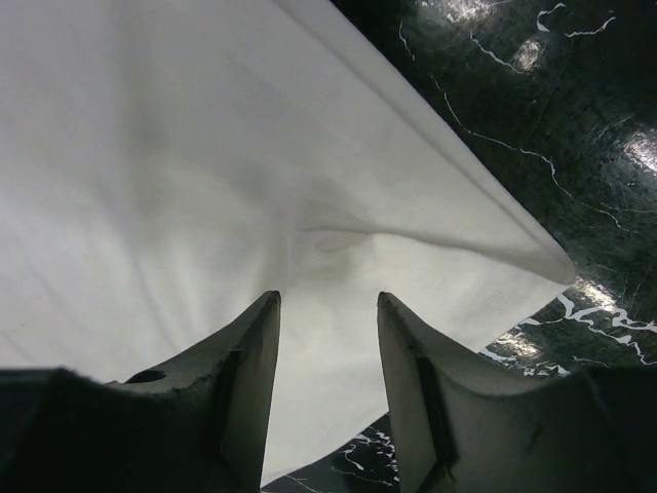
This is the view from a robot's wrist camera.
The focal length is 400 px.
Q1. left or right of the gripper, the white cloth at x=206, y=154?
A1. Left.

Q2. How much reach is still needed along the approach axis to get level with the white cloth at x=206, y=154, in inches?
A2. 1.8 in.

